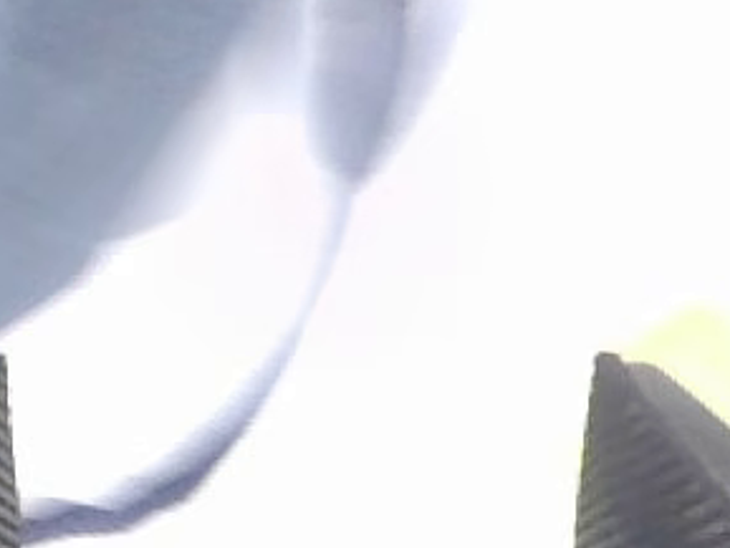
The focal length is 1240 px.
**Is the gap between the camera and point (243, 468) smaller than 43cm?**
Yep

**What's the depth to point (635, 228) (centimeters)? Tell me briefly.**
Depth: 24.4cm.

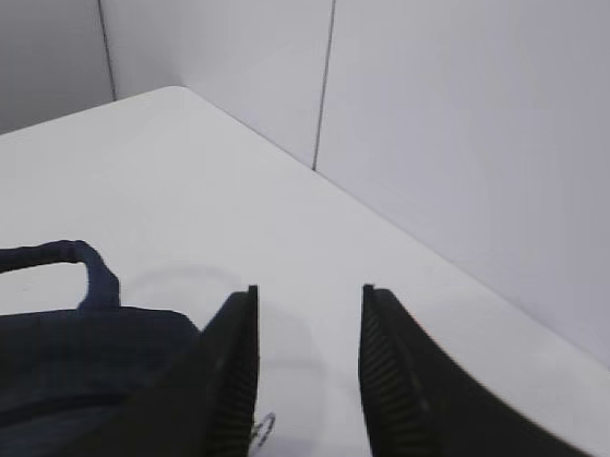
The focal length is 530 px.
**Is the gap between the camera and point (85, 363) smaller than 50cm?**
Yep

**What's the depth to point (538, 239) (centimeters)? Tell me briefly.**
Depth: 49.1cm.

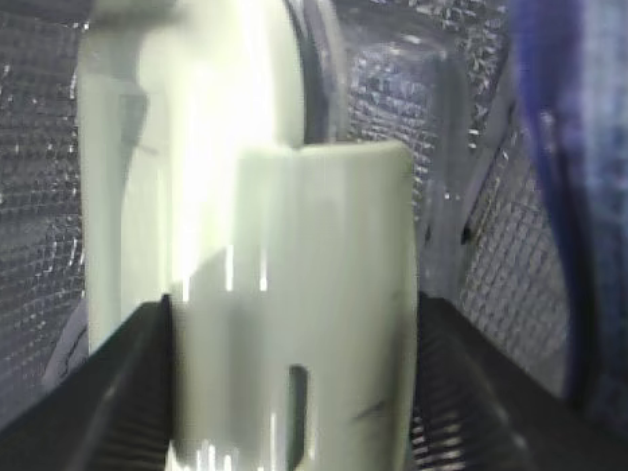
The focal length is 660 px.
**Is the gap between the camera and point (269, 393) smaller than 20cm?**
Yep

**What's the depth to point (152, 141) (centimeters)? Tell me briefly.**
Depth: 11.1cm.

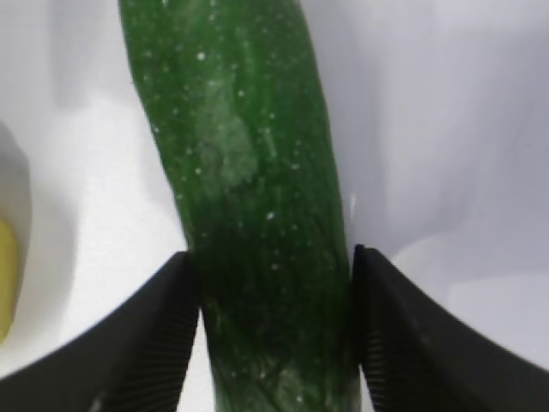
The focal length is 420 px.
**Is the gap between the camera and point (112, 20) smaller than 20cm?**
Yep

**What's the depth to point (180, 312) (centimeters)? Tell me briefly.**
Depth: 10.1cm.

